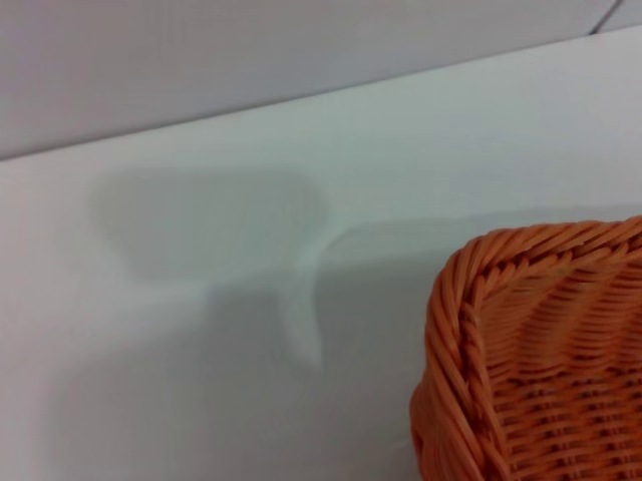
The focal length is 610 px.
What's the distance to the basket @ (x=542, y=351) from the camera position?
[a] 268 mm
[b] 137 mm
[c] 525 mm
a
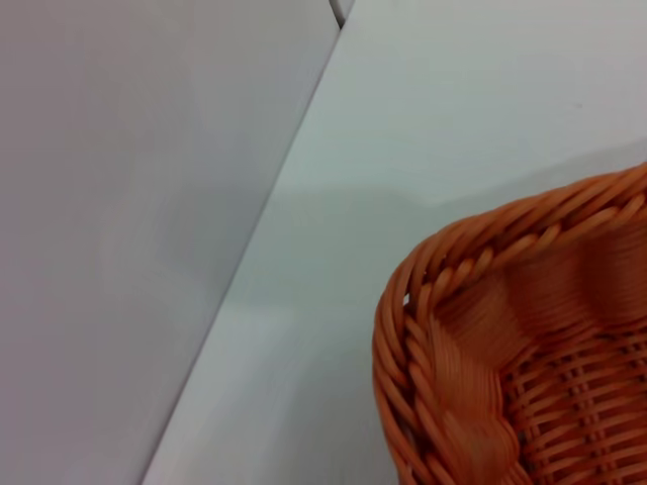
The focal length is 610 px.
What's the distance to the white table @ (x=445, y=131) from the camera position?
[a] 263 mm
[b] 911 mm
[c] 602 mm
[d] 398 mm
a
